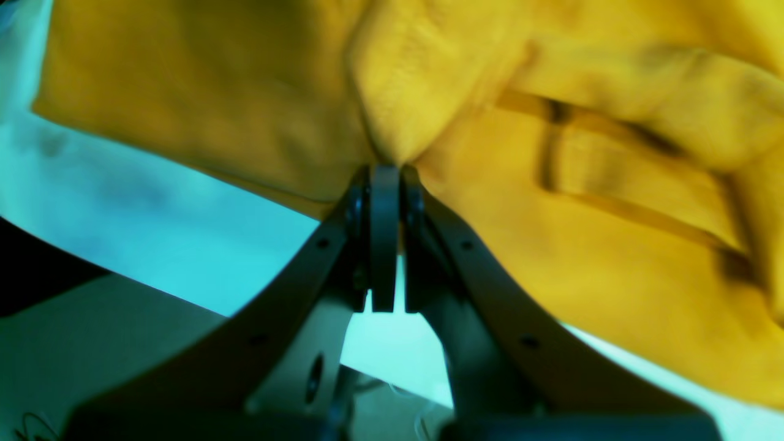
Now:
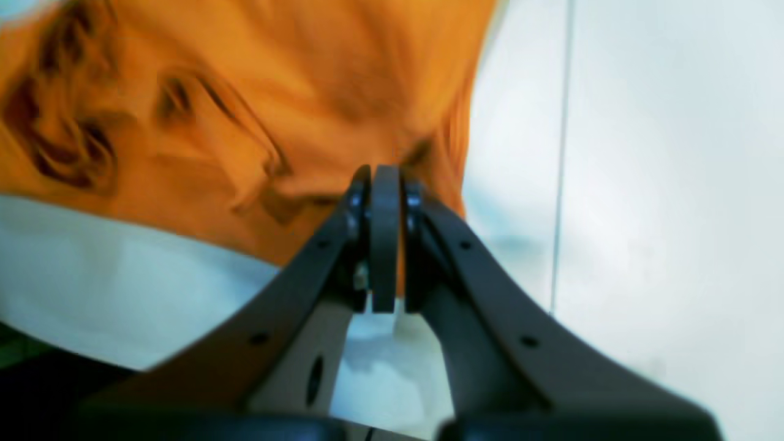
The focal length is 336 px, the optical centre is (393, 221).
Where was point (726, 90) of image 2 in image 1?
out of view
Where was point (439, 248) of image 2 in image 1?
on the gripper
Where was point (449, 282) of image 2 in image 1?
on the gripper
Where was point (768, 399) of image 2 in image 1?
out of view
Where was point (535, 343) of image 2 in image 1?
on the gripper
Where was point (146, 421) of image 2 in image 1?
on the gripper
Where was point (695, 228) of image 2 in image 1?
out of view
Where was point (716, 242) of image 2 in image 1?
out of view
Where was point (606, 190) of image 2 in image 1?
out of view
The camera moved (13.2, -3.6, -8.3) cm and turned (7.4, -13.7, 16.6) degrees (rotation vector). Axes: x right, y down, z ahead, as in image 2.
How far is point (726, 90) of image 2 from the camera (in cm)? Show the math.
In image 1: out of view, so can't triangulate
Depth ~ 13.3 cm
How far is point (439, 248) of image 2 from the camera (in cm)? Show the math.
In image 1: it moves with the camera, so can't triangulate
Depth ~ 8.6 cm
